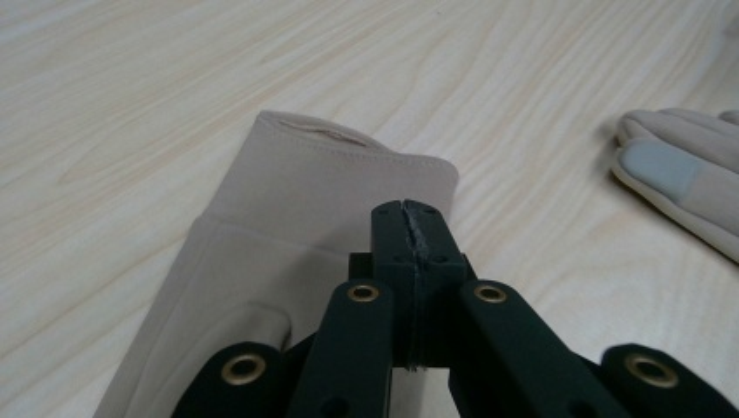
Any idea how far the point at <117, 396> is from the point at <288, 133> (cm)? About 11.2 cm.
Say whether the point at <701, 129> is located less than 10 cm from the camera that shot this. No.
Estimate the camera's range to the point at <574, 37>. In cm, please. About 21.8 cm.
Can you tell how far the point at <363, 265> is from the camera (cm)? About 8.8 cm.
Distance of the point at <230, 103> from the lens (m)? About 0.173 m.
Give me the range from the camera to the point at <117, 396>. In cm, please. About 11.3 cm.
